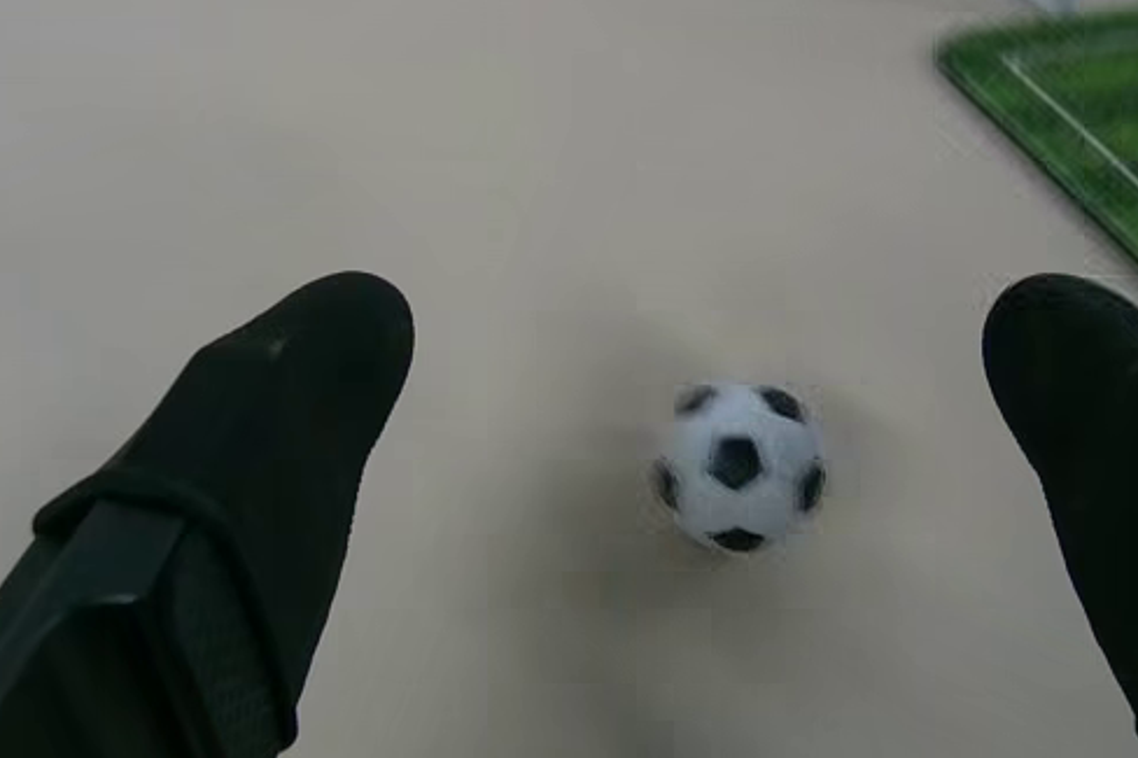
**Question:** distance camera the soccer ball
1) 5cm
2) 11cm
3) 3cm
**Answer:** 2

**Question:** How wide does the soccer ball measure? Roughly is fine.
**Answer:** 2cm

